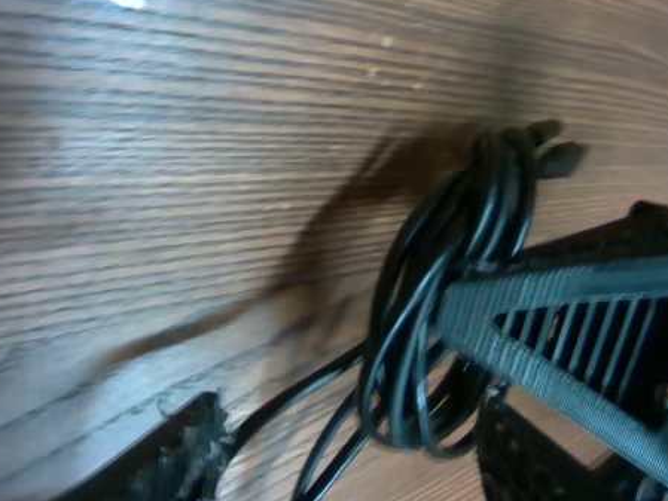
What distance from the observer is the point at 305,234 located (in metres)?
0.16

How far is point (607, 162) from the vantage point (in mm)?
250

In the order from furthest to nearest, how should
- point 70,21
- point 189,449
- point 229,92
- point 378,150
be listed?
point 378,150
point 229,92
point 70,21
point 189,449

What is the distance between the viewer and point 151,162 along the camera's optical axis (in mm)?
126

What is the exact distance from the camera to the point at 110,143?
11.9 cm

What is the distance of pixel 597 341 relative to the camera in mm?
119

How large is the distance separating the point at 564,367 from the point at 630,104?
0.626 feet

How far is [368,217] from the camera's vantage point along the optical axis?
0.17 m

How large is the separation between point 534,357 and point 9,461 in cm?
13.8

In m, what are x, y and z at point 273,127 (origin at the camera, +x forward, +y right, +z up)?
(0.141, -0.017, 0.036)

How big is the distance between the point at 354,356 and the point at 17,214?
0.369ft

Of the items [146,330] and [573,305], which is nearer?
[573,305]

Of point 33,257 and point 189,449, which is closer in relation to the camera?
point 189,449

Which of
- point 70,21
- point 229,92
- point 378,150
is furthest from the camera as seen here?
point 378,150

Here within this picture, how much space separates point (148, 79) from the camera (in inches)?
4.72

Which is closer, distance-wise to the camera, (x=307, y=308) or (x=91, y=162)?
(x=91, y=162)

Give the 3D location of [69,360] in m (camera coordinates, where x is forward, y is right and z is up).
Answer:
(0.128, -0.069, -0.029)

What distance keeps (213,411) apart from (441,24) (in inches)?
5.64

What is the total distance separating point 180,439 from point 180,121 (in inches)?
3.29

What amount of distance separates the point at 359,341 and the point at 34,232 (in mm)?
112

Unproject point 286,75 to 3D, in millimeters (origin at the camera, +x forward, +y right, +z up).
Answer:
(139, -13, 50)

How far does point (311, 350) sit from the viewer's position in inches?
6.80

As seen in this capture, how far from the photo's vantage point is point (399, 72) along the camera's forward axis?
0.16m
